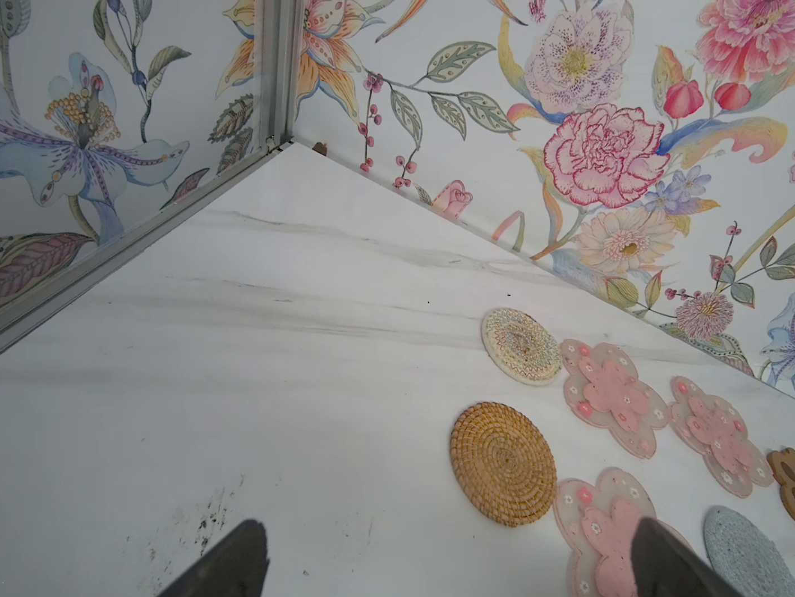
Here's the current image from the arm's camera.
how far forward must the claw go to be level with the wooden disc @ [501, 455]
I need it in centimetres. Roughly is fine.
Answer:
20
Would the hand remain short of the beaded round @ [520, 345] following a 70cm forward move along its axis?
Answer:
no
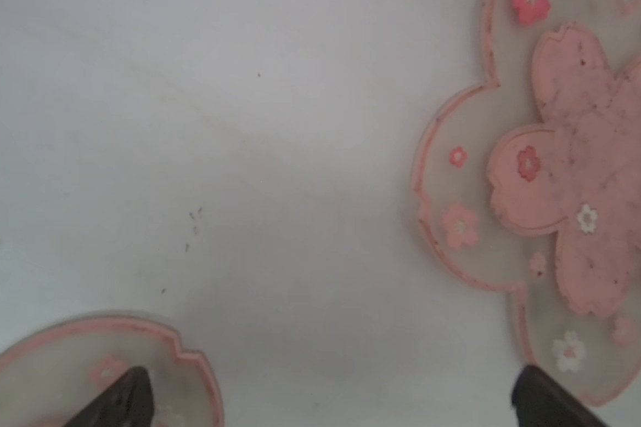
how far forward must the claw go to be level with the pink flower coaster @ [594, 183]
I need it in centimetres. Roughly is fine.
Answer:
6
